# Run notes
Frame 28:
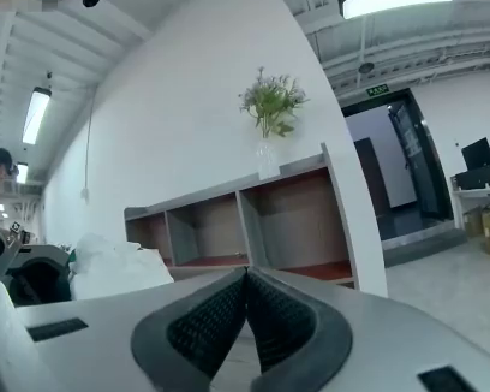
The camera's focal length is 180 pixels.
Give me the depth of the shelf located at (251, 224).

Approximately 0.54 metres.

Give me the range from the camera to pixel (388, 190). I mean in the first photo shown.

Approximately 2.88 metres.

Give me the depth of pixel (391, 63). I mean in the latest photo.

Approximately 1.88 metres.

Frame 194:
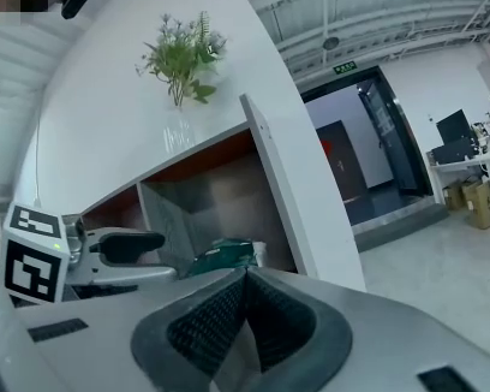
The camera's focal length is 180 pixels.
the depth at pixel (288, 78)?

Approximately 0.36 metres.

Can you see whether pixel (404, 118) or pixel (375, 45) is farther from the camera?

Pixel (404, 118).

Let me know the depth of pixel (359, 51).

Approximately 2.10 metres.

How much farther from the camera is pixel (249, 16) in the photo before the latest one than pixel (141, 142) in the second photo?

0.15 metres.

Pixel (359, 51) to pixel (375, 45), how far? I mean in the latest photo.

Approximately 0.33 metres.

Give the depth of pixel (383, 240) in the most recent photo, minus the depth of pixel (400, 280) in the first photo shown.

0.45 metres.

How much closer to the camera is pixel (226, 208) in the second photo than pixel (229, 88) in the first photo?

0.27 metres.

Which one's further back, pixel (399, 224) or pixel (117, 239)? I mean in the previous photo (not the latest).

Pixel (399, 224).

